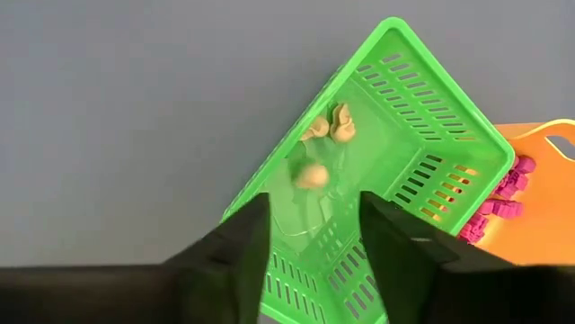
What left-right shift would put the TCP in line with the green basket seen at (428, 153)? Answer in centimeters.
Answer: The off-center distance of the green basket seen at (428, 153) from the gripper centerline is 9.0 cm right.
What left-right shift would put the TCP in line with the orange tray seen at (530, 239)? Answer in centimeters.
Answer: The off-center distance of the orange tray seen at (530, 239) from the gripper centerline is 17.4 cm right.
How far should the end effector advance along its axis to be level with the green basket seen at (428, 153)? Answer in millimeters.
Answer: Moving straight along its axis, the tool tip reaches the level of the green basket seen at (428, 153) after 100 mm.
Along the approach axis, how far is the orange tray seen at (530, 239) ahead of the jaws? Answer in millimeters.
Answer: Measured along the approach axis, the fingertips are short of the orange tray seen at (530, 239) by 90 mm.
